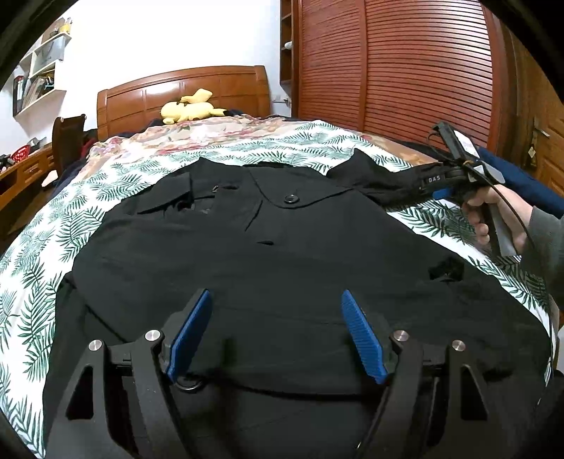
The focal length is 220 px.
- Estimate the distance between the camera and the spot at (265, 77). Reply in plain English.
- Around 1.512 meters.
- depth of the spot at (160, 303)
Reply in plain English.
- Depth: 0.158 meters.
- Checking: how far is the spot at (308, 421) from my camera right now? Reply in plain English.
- Approximately 0.087 meters.
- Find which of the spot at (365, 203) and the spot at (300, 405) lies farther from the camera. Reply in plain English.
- The spot at (365, 203) is the more distant one.
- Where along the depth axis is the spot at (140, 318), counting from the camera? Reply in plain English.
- Roughly 0.143 meters.
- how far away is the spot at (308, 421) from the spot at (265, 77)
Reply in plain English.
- The distance is about 2.064 meters.
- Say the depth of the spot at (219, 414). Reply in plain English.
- 0.091 meters from the camera.
